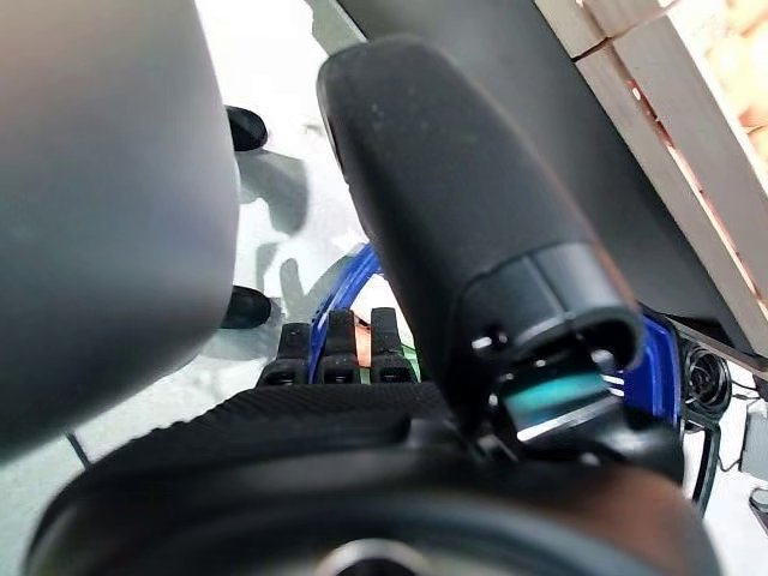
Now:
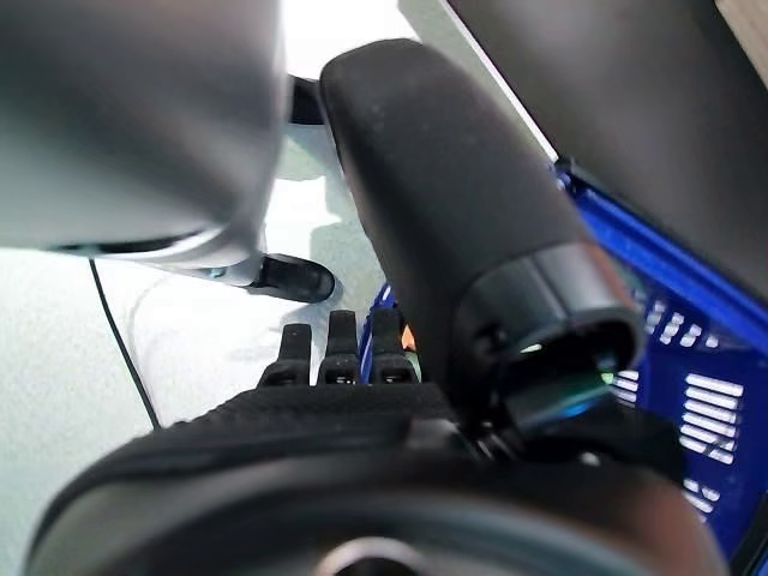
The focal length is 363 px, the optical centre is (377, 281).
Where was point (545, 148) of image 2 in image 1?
hidden
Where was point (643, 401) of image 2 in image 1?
hidden
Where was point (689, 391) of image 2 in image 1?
hidden
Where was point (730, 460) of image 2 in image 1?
hidden
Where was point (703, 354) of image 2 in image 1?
hidden
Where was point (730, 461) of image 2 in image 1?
hidden
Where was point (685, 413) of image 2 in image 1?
hidden
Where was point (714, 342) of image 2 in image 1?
hidden
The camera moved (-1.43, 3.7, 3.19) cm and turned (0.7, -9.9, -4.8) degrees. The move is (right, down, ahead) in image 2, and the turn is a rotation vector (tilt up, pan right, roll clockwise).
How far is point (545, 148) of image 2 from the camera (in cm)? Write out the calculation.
Match in image 1: hidden, so can't triangulate
Depth: about 64.0 cm
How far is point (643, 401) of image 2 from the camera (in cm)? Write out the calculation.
Match in image 1: hidden, so can't triangulate
Depth: about 46.2 cm
